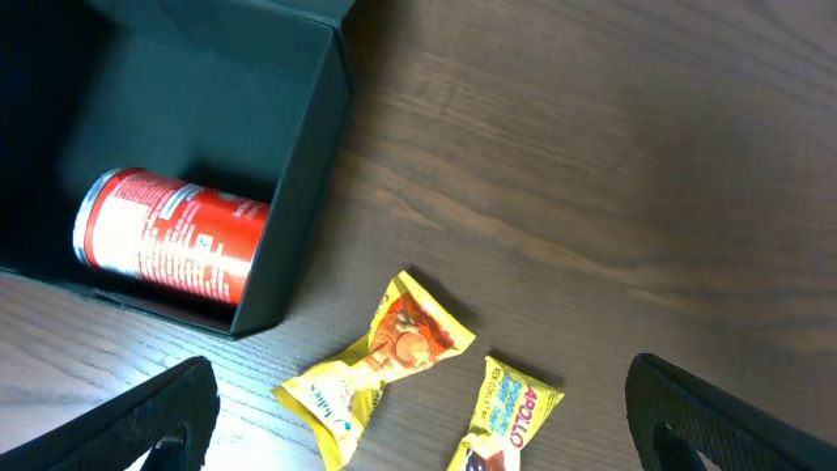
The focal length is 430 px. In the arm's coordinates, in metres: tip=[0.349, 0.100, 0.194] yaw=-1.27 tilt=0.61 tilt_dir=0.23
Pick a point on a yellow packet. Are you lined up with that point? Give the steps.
Yellow packet: pixel (416, 335)
Where the gripper would land if it went straight down: (403, 339)
Offset right in the picture ≈ 0.009 m
Offset up in the picture ≈ 0.002 m
Picture right, in the arm's axes = (cos(yaw), sin(yaw)) = (cos(-1.27), sin(-1.27)) = (0.296, -0.955)
Picture up, in the arm's axes = (-sin(yaw), cos(yaw)) = (0.955, 0.296)
Move = offset right · picture right + offset up · picture up = 0.009 · (0.296, -0.955) + 0.002 · (0.955, 0.296) = (0.005, -0.008) m
New position = tip + move = (0.349, 0.100) + (0.005, -0.008) = (0.354, 0.092) m
Distance to move = √(0.005² + (-0.008)²) = 0.009 m
Lined up (within 0.02 m)? 0.009 < 0.02, so yes
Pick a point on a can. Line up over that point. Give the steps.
Can: pixel (166, 230)
Where the gripper would land if it went straight down: (403, 339)
Offset right in the picture ≈ -0.130 m
Offset up in the picture ≈ 0.059 m
Picture right, in the arm's axes = (cos(yaw), sin(yaw)) = (cos(-1.27), sin(-1.27)) = (0.296, -0.955)
Picture up, in the arm's axes = (-sin(yaw), cos(yaw)) = (0.955, 0.296)
Move = offset right · picture right + offset up · picture up = -0.130 · (0.296, -0.955) + 0.059 · (0.955, 0.296) = (0.018, 0.142) m
New position = tip + move = (0.349, 0.100) + (0.018, 0.142) = (0.367, 0.242) m
Distance to move = √(0.018² + 0.142²) = 0.143 m
Lined up before moving (within 0.02 m)? 0.143 ≥ 0.02, so no
